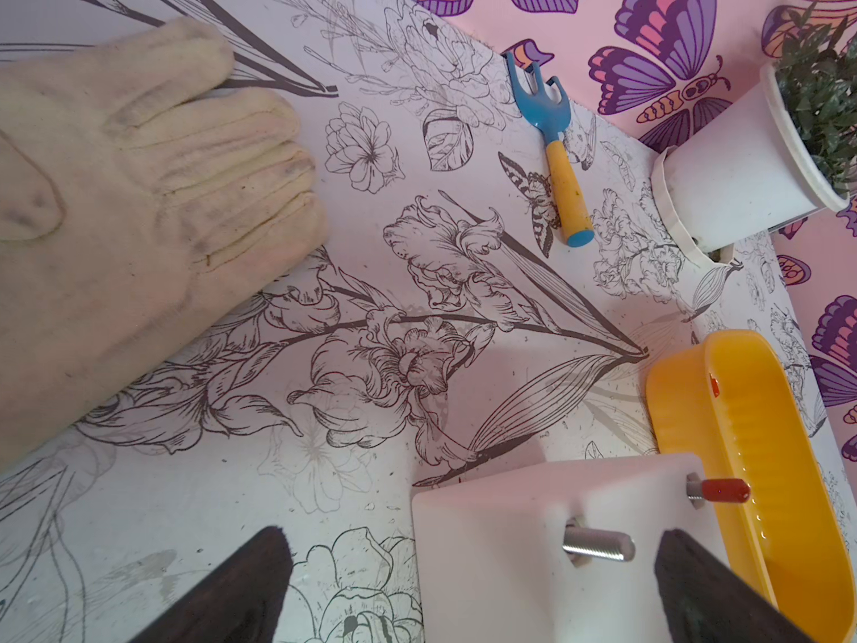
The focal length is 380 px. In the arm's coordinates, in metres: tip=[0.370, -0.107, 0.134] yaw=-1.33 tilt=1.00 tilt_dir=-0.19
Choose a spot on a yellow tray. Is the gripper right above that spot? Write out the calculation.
Yellow tray: at (741, 427)
Going straight down, the gripper lands at: (341, 529)
Error right in the image ≈ 0.409 m
Error up in the image ≈ 0.082 m
Image right, in the arm's axes = (cos(yaw), sin(yaw)) = (cos(-1.33), sin(-1.33)) = (0.238, -0.971)
Image up, in the arm's axes = (-sin(yaw), cos(yaw)) = (0.971, 0.238)
Move = error right × image right + error up × image up = 0.409 × (0.238, -0.971) + 0.082 × (0.971, 0.238) = (0.177, -0.378) m
Goal = tip + move = (0.370, -0.107) + (0.177, -0.378) = (0.547, -0.485) m
Distance to move = √(0.177² + (-0.378)²) = 0.417 m
Lined up (within 0.02 m)? 0.417 ≥ 0.02, so no
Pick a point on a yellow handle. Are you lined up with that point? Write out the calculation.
Yellow handle: at (564, 180)
Going straight down, the gripper lands at: (341, 529)
Error right in the image ≈ 0.161 m
Error up in the image ≈ 0.270 m
Image right, in the arm's axes = (cos(yaw), sin(yaw)) = (cos(-1.33), sin(-1.33)) = (0.238, -0.971)
Image up, in the arm's axes = (-sin(yaw), cos(yaw)) = (0.971, 0.238)
Move = error right × image right + error up × image up = 0.161 × (0.238, -0.971) + 0.270 × (0.971, 0.238) = (0.300, -0.092) m
Goal = tip + move = (0.370, -0.107) + (0.300, -0.092) = (0.670, -0.199) m
Distance to move = √(0.300² + (-0.092)²) = 0.314 m
Lined up (within 0.02 m)? 0.314 ≥ 0.02, so no
